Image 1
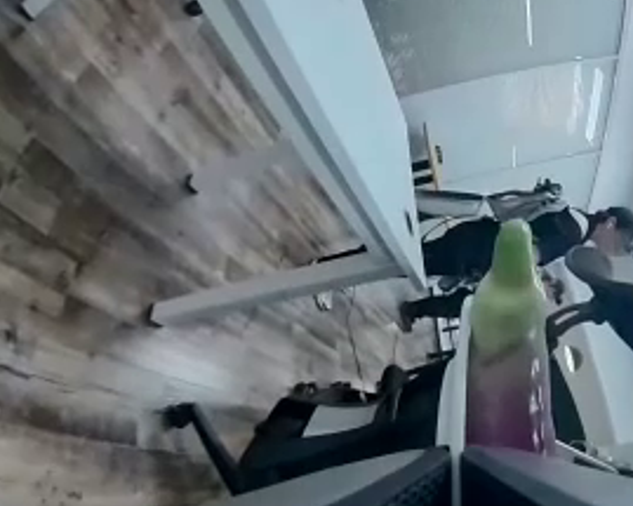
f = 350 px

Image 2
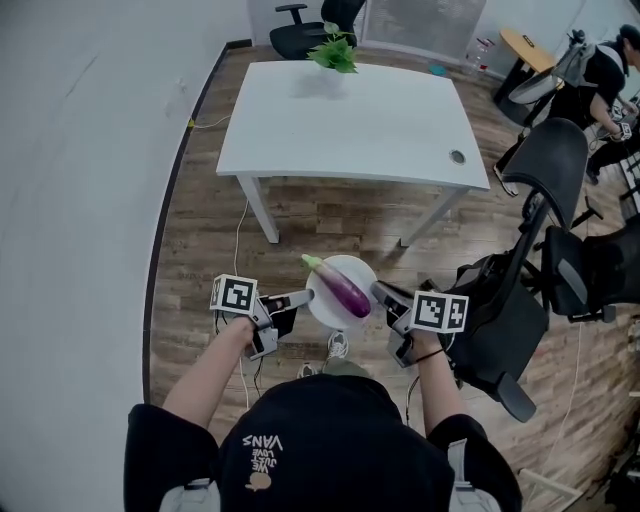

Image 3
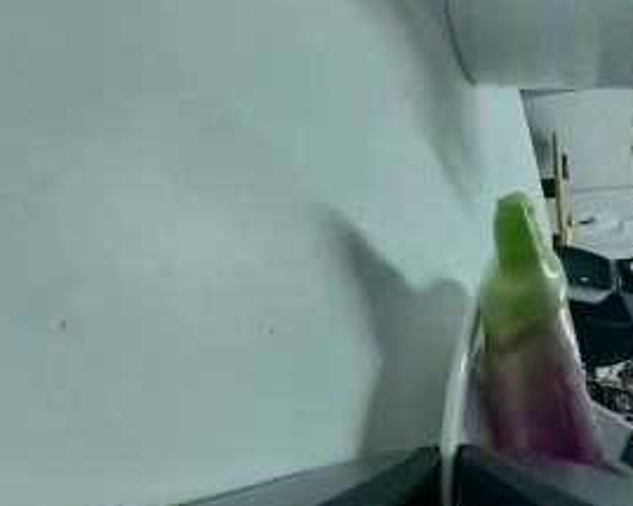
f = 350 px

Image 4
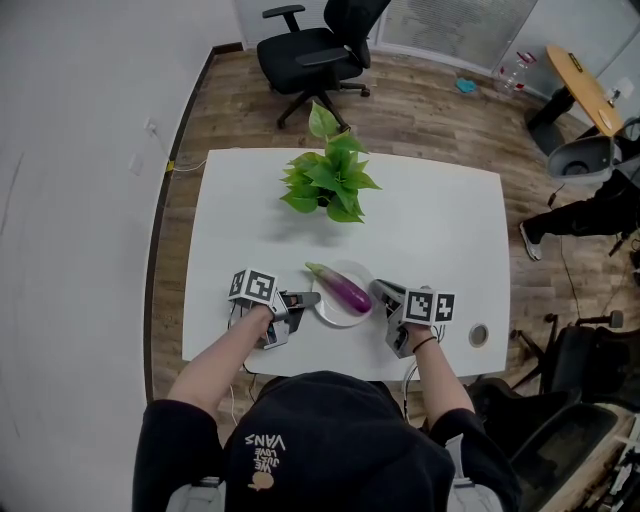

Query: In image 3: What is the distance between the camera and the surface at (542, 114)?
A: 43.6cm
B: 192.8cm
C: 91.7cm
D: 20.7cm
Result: B: 192.8cm
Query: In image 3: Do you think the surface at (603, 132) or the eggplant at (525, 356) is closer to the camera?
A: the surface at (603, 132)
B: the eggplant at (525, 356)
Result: B: the eggplant at (525, 356)
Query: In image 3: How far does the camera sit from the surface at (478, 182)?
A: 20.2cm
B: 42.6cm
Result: A: 20.2cm
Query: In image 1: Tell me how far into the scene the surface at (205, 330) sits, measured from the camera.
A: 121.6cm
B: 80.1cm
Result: A: 121.6cm
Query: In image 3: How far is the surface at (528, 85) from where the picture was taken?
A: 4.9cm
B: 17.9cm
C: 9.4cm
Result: B: 17.9cm
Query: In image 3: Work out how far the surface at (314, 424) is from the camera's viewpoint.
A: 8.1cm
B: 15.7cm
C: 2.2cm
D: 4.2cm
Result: A: 8.1cm
